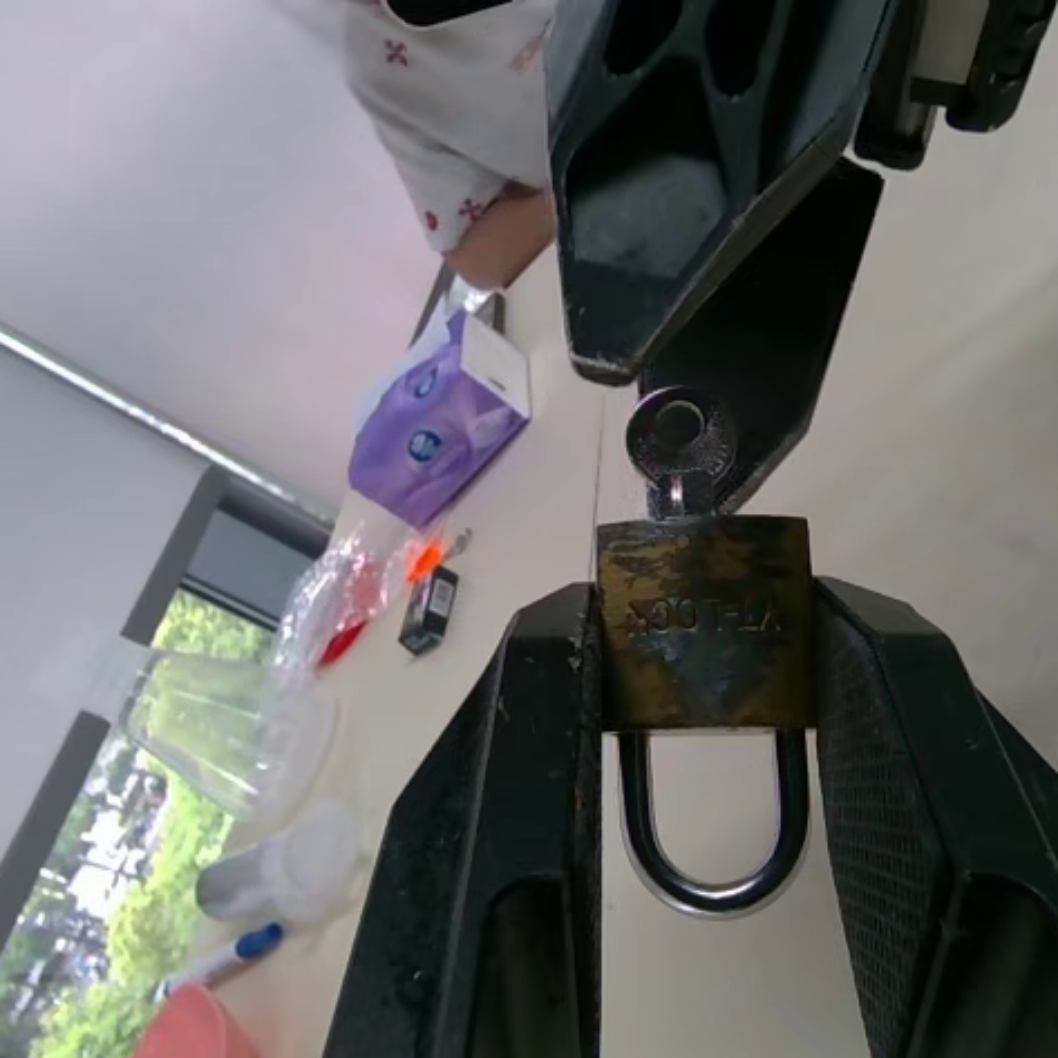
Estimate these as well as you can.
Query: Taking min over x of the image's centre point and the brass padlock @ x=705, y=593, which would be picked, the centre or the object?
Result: The centre
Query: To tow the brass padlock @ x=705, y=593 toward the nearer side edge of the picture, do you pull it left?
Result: No
